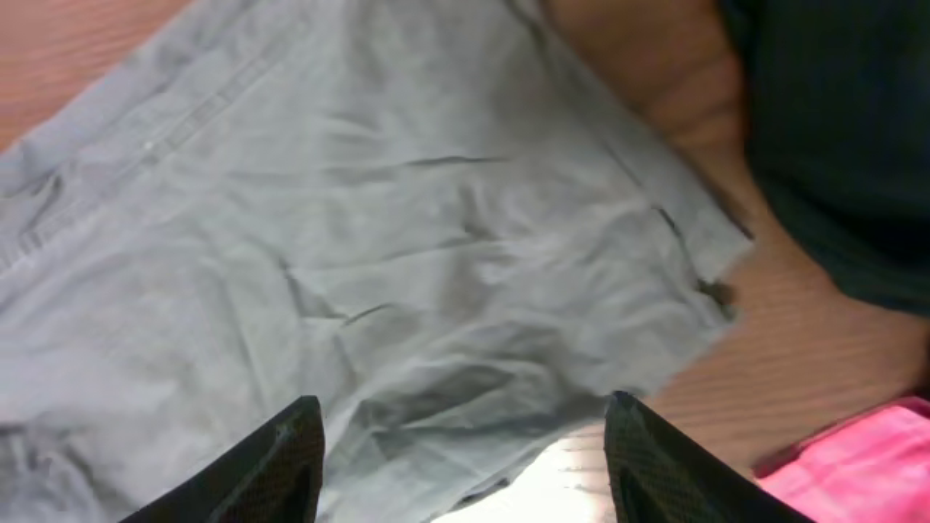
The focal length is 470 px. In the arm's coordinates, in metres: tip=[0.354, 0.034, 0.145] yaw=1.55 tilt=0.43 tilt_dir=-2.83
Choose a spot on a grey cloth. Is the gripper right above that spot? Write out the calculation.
Grey cloth: at (364, 249)
Spot straight below the gripper: (505, 320)
Error right in the picture ≈ -0.078 m
Error up in the picture ≈ 0.036 m
Picture right, in the arm's axes = (cos(yaw), sin(yaw)) = (cos(1.55), sin(1.55)) = (0.021, 1.000)
Picture up, in the arm's axes = (-sin(yaw), cos(yaw)) = (-1.000, 0.021)
Move = error right × picture right + error up × picture up = -0.078 × (0.021, 1.000) + 0.036 × (-1.000, 0.021) = (-0.038, -0.077) m
Target = tip + move = (0.354, 0.034) + (-0.038, -0.077) = (0.316, -0.043) m
Length of the move = √((-0.038)² + (-0.077)²) = 0.086 m
Lined up (within 0.02 m)? 0.086 ≥ 0.02, so no
